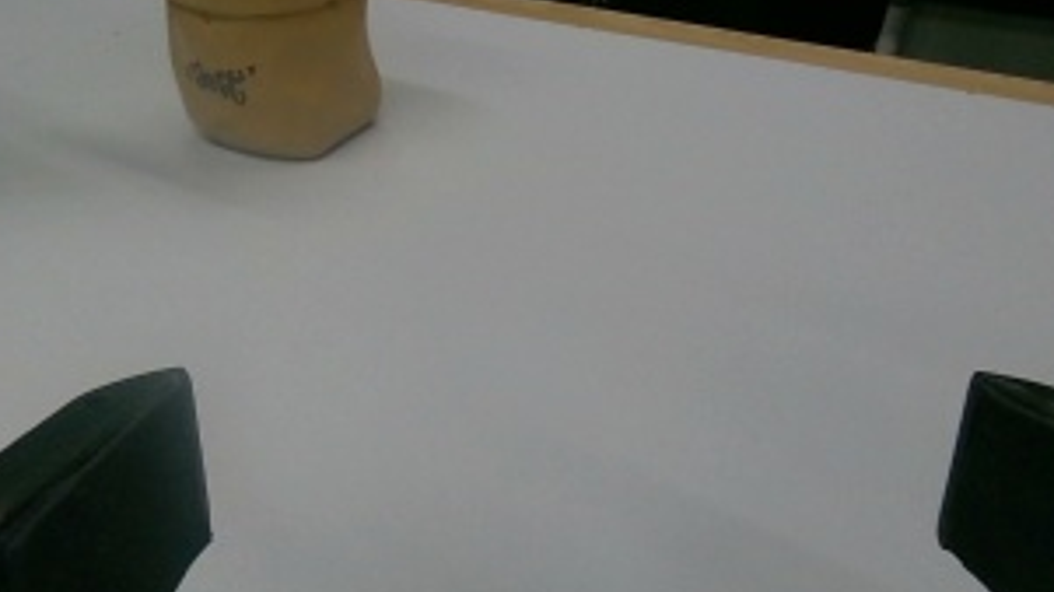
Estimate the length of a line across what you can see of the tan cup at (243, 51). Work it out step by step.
True size ≈ 7.9 cm
Edge pixels: (171, 62), (365, 33)
Apparent size = √((365 − 171)² + (62 − 33)²) = 196 px
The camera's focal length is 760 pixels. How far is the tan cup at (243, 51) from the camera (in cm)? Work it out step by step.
Depth = focal length × true size ÷ apparent size = 760 × 7.9 ÷ 196 = 30.6 cm
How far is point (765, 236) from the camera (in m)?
0.262
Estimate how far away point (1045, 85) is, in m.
0.402
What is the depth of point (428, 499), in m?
0.181
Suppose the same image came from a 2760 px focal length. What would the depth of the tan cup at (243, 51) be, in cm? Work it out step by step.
Depth = focal length × true size ÷ apparent size = 2760 × 7.9 ÷ 196 = 111.2 cm
